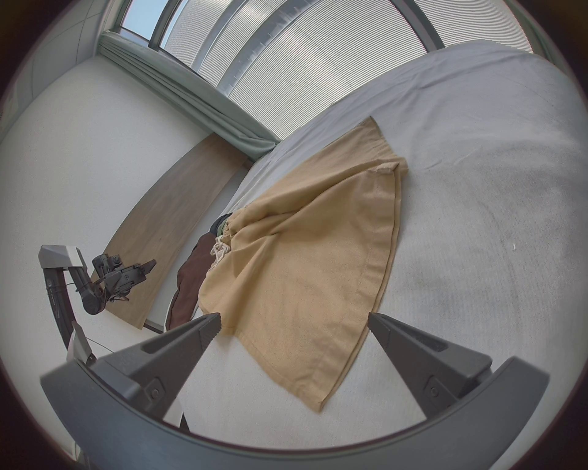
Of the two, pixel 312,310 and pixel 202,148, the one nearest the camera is pixel 312,310.
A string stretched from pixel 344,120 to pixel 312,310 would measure 21 inches.
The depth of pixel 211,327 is 3 inches.
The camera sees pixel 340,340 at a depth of 4 inches.
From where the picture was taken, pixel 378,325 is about 3 inches away.
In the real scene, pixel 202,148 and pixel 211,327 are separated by 55 inches, point to point.
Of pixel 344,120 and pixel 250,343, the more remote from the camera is pixel 344,120.
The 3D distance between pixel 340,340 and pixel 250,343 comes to 5 inches.
